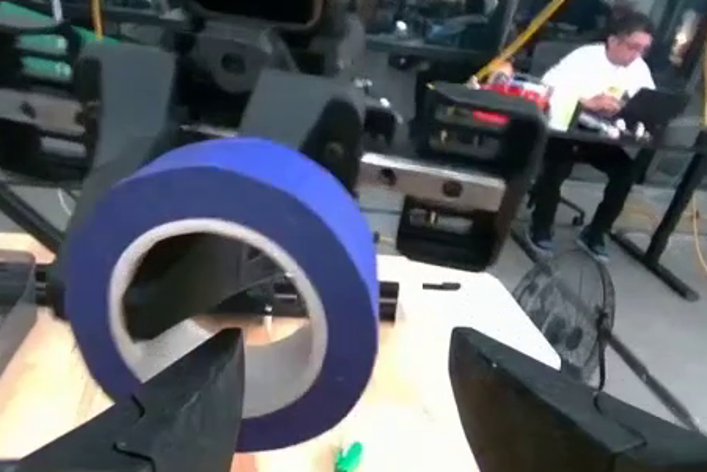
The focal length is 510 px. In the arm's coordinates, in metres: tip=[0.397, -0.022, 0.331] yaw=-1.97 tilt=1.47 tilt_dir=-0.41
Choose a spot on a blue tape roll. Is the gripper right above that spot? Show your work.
Blue tape roll: pixel (236, 188)
Going straight down, the gripper lands at: (354, 345)
Gap right in the picture ≈ -0.026 m
Gap up in the picture ≈ -0.007 m (as if seen from straight overhead; perspective puts the point's pixel above the landing spot)
Picture right, in the arm's axes = (cos(yaw), sin(yaw)) = (cos(-1.97), sin(-1.97)) = (-0.389, -0.921)
Picture up, in the arm's axes = (-sin(yaw), cos(yaw)) = (0.921, -0.389)
Move = gap right · picture right + gap up · picture up = -0.026 · (-0.389, -0.921) + (-0.007) · (0.921, -0.389) = (0.004, 0.027) m
Goal = tip + move = (0.397, -0.022) + (0.004, 0.027) = (0.401, 0.005) m
Length of the move = √(0.004² + 0.027²) = 0.027 m
Lined up (within 0.02 m)? 0.027 ≥ 0.02, so no
